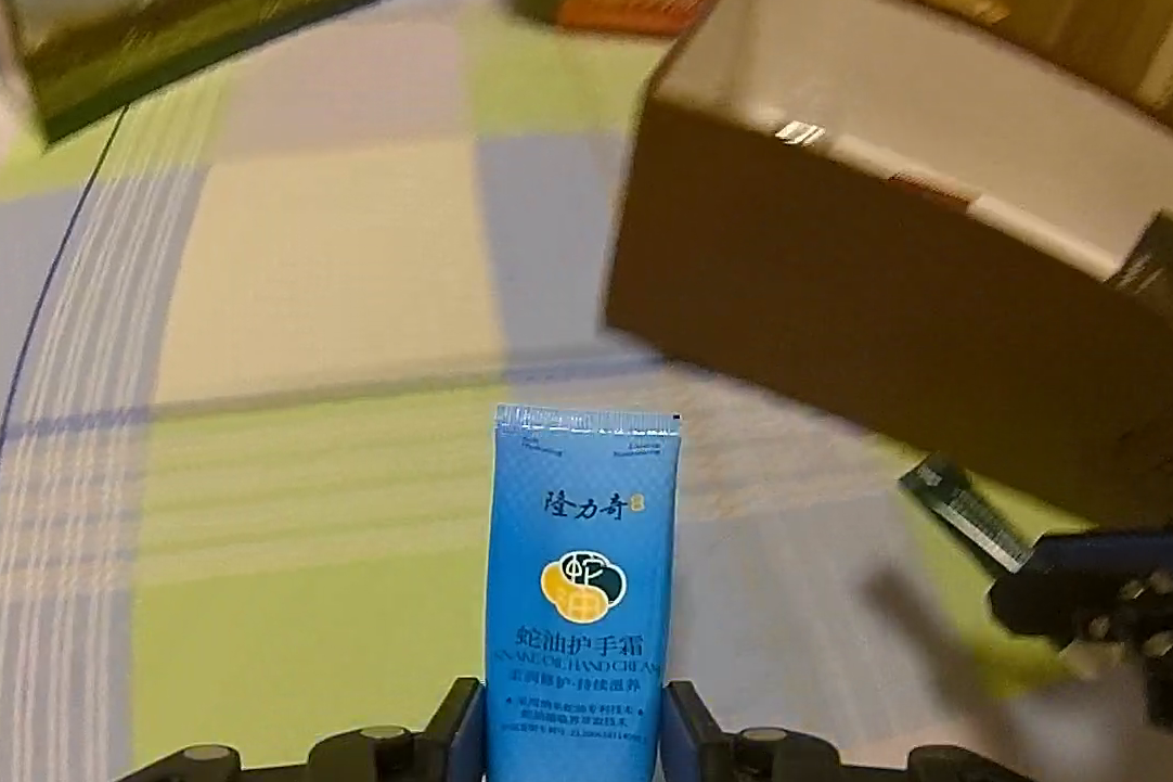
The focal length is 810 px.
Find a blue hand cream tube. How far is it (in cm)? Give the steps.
Position in the image: (583, 504)
Edges: (485, 655), (664, 664)
Size in the image = √((664 − 485)² + (664 − 655)²) = 179 px
Real size ≈ 3.2 cm
Distance from the camera = focal length × real size ÷ size in the image = 810 × 3.2 ÷ 179 = 14.5 cm
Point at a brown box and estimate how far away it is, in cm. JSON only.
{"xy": [878, 216], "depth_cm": 24.2}
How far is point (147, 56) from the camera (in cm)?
37.8
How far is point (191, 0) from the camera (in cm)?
37.2
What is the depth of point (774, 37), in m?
0.41
